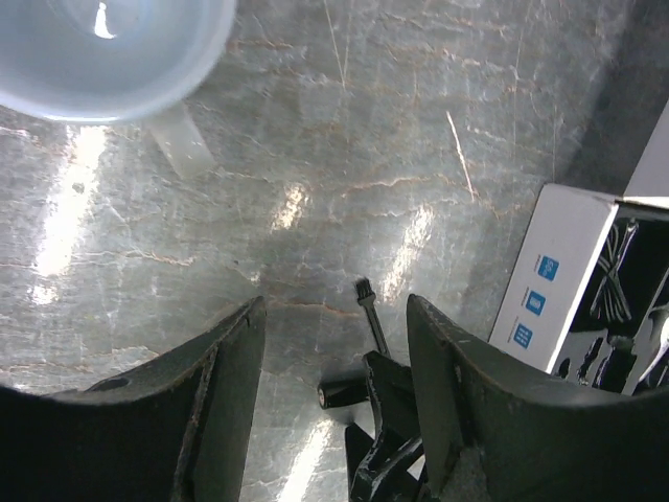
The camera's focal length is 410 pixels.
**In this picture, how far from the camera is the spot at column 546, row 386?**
roughly 7.0 cm

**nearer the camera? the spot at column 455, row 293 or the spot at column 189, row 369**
the spot at column 189, row 369

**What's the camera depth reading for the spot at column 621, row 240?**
roughly 35.7 cm

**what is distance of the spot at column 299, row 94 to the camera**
roughly 22.8 cm

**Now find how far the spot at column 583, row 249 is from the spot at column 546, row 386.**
roughly 25.1 cm

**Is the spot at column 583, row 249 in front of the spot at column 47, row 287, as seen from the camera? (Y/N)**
N

